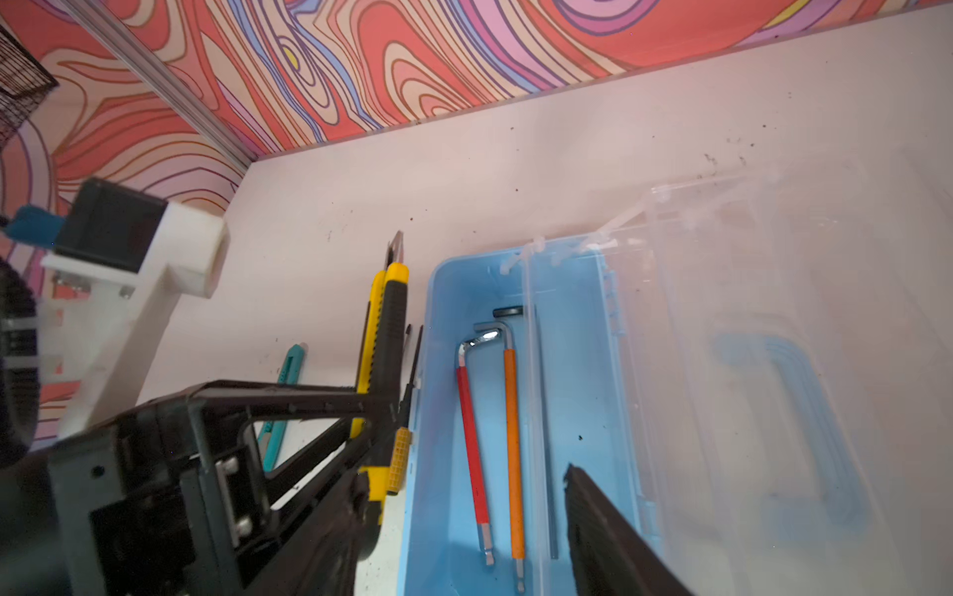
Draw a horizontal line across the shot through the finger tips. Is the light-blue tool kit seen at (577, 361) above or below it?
Above

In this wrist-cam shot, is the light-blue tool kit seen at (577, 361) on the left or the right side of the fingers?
Right

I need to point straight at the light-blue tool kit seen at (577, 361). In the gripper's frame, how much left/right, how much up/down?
Right: 0.114 meters and down: 0.102 meters

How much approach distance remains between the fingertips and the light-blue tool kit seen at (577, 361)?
Approx. 0.188 meters

